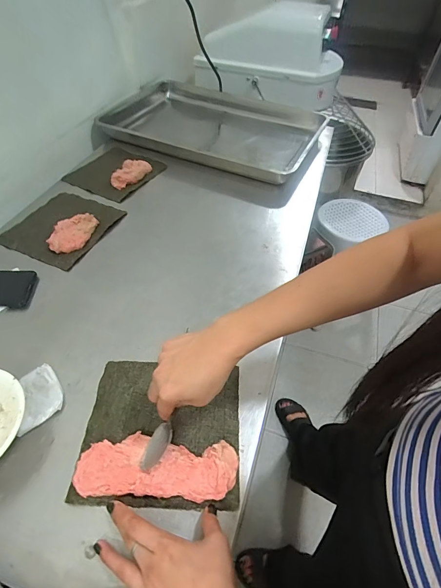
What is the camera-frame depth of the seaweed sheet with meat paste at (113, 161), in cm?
81.2
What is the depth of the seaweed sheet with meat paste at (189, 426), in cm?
41.7
